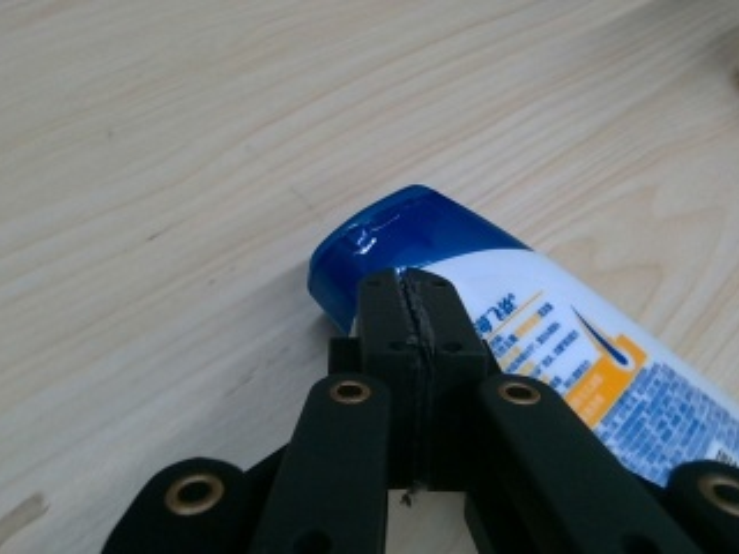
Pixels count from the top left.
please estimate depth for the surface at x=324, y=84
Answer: approx. 0.206 m
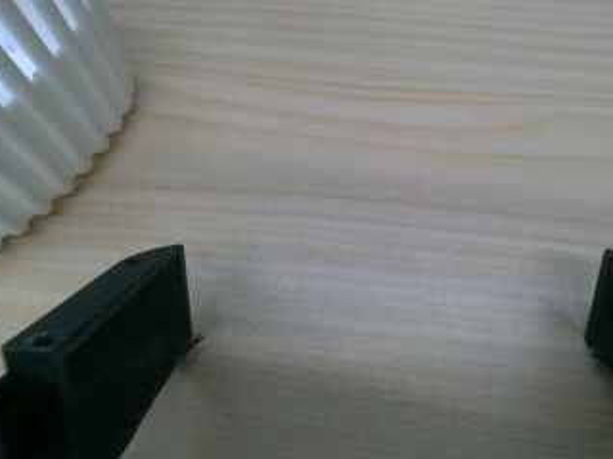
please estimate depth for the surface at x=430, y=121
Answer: approx. 0.171 m
